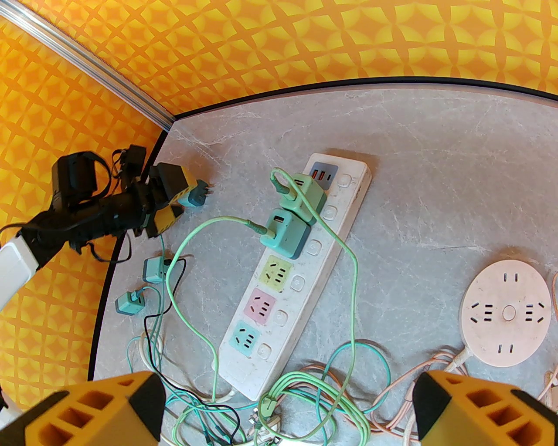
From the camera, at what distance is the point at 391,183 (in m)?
0.323

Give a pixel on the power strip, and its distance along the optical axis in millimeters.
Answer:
[324,257], 303 millimeters

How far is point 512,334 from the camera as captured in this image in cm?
18.2

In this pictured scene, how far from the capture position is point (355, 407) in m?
0.240

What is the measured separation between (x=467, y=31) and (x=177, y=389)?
63.9 cm

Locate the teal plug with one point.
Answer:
[285,233]

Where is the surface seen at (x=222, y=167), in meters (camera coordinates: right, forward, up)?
(-0.098, 0.480, 0.121)

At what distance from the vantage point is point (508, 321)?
0.620 feet

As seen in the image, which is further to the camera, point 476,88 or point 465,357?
point 476,88

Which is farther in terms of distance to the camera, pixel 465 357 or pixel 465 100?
pixel 465 100

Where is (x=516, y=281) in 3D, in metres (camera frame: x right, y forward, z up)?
(0.214, 0.195, -0.038)

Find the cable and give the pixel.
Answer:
[205,224]

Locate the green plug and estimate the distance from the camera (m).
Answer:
(305, 189), 0.288 m

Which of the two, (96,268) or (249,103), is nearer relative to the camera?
(249,103)

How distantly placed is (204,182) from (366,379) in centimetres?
38.1

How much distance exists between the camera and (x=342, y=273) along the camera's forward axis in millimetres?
319

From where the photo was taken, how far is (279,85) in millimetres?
479

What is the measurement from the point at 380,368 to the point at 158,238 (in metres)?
0.434

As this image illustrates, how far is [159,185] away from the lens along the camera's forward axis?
373 millimetres

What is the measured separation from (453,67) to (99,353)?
0.860 meters

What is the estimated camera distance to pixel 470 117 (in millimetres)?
291

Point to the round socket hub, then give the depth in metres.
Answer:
(505, 311), 0.193 metres
